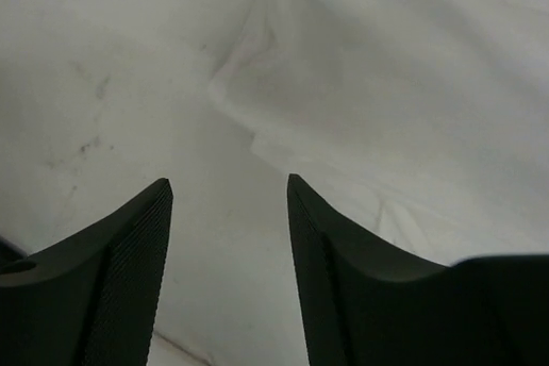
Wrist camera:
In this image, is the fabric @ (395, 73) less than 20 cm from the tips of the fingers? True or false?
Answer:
true
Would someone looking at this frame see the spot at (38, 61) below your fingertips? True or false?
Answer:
false
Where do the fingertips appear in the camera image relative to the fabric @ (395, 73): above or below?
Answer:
below
